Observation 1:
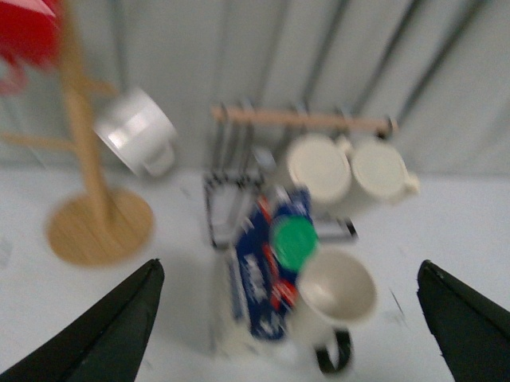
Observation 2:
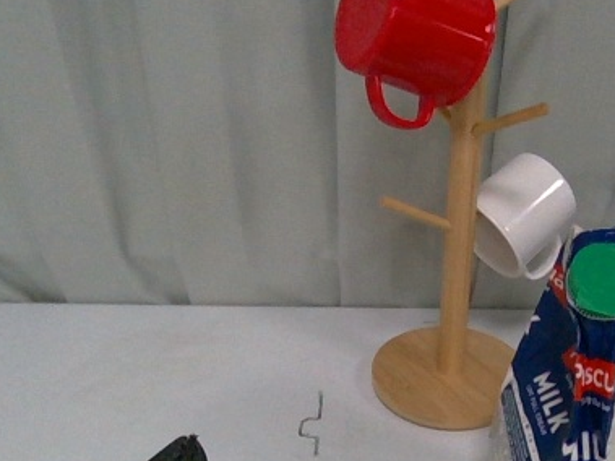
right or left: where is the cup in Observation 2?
Right
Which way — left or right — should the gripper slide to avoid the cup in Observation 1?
Right
